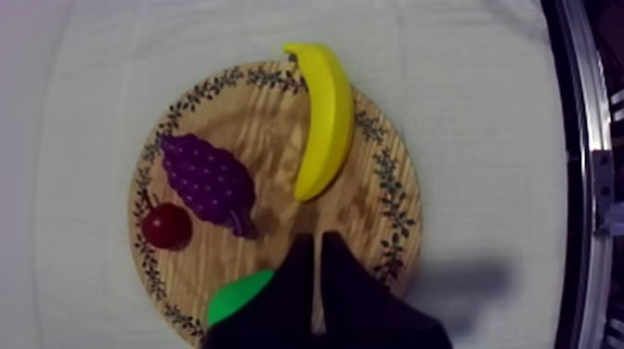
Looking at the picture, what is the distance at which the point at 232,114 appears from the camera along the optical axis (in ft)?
1.296

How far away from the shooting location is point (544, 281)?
0.278m

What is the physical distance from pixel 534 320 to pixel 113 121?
0.573 metres

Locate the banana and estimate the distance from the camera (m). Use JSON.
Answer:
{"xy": [321, 121], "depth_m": 0.317}

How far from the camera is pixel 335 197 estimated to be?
35.1cm

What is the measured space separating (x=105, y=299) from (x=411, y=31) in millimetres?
517

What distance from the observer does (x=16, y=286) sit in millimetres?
442

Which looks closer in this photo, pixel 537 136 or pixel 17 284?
pixel 537 136

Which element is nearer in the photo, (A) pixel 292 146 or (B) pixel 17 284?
(A) pixel 292 146

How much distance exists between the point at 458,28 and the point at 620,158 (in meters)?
0.221

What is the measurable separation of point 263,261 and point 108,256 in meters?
0.241

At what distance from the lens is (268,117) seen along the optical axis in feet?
1.250

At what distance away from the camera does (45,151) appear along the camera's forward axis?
0.504 m

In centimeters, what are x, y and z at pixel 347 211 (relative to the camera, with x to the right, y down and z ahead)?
(3.5, 3.2, 34.5)

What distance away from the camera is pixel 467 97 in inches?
12.62

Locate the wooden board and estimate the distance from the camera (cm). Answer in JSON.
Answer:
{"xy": [268, 121], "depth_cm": 38.1}

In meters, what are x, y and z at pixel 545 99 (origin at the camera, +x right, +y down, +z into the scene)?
(0.232, -0.077, 0.296)

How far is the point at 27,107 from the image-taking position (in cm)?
48.6

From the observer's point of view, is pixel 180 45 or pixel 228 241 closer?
pixel 228 241
